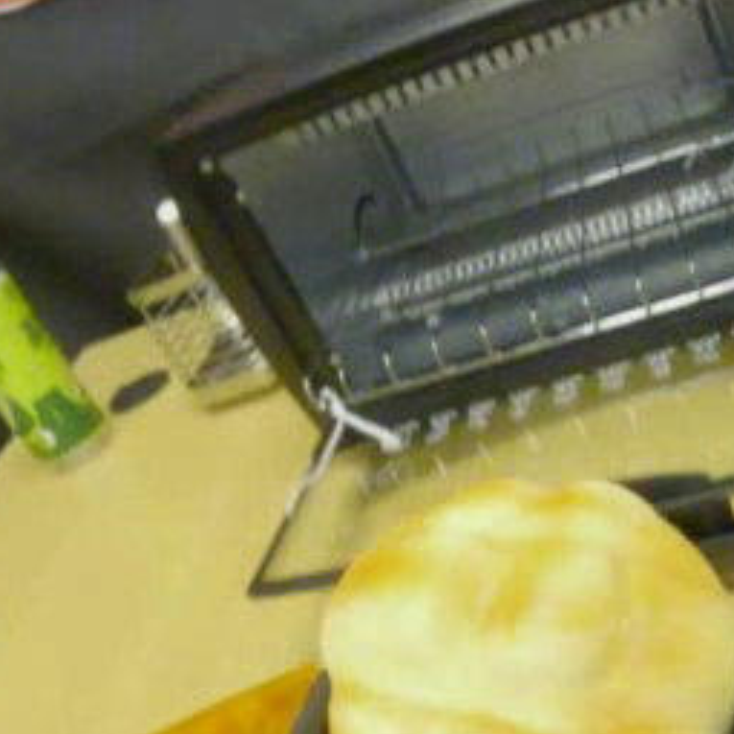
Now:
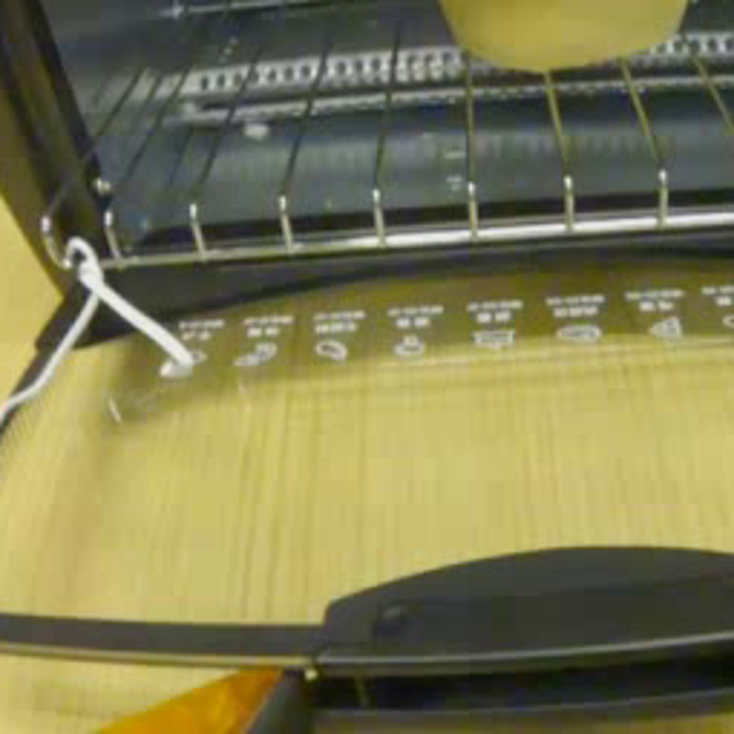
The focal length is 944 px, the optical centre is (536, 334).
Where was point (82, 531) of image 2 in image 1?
[353, 556]
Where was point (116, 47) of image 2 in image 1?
[333, 282]
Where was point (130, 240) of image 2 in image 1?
[359, 387]
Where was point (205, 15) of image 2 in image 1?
[386, 253]
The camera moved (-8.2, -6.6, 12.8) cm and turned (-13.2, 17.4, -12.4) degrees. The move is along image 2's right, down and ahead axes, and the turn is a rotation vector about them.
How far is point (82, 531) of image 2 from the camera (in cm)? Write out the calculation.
Same point in image 1: (353, 556)
Lens distortion: too large to triangulate
Depth by eye ≈ 21.3 cm
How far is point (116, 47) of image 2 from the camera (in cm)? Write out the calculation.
Same point in image 1: (333, 282)
Lens distortion: too large to triangulate
Depth by eye ≈ 24.4 cm
